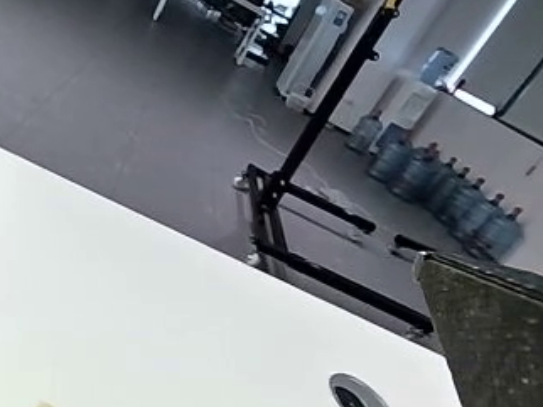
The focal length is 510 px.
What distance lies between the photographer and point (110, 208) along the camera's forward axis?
43.6 centimetres

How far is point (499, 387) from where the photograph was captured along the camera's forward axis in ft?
0.251

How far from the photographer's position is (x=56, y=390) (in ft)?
0.832

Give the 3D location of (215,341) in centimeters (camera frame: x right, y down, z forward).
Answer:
(-4.1, 10.0, 36.4)

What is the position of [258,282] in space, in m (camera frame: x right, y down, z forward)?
(-0.012, 0.073, 0.471)

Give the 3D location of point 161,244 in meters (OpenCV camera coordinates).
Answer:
(-0.096, 0.035, 0.433)

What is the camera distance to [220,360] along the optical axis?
350 mm

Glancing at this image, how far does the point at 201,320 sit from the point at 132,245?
8.6cm

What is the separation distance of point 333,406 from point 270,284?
13.0 cm

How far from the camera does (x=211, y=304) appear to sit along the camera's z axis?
399 millimetres

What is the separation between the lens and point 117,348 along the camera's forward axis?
11.93 inches

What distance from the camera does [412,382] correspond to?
47.5 centimetres

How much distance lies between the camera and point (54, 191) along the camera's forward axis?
0.408 m

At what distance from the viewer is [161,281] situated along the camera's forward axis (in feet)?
1.269

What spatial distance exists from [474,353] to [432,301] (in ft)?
0.047

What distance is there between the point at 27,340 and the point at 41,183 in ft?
0.588
